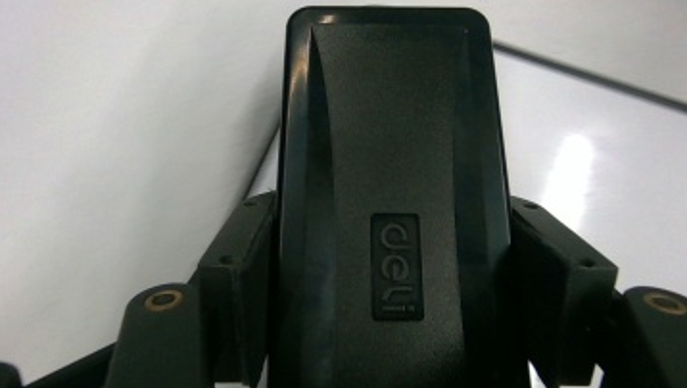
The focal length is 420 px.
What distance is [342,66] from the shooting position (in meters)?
0.09

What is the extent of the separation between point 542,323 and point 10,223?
5.77 inches

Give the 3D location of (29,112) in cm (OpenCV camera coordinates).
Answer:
(-10.3, -2.7, 13.7)

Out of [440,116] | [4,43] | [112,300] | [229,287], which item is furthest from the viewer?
[4,43]

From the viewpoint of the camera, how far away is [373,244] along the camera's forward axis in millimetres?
77

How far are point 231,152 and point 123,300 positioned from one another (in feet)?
0.17

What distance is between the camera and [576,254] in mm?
66

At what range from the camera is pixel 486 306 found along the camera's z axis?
0.07 m

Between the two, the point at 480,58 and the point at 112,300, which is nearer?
the point at 480,58

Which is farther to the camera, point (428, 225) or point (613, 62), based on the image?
point (613, 62)

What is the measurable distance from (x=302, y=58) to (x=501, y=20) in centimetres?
8.7

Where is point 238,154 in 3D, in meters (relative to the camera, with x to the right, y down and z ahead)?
(-0.032, -0.012, 0.130)

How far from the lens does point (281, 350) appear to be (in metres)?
0.07

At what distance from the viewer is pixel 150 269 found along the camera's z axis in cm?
12.1

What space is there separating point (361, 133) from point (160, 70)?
0.09m

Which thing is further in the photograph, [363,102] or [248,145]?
[248,145]

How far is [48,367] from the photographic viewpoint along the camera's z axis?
0.11m

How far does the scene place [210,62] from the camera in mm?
140

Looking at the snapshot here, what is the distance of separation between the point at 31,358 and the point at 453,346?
0.12m

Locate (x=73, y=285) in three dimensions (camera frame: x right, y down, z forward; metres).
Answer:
(-0.078, 0.026, 0.121)

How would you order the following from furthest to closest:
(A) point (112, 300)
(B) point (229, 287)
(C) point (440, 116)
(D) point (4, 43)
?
(D) point (4, 43) > (A) point (112, 300) > (C) point (440, 116) > (B) point (229, 287)

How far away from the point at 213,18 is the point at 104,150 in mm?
58

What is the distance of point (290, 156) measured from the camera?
83mm
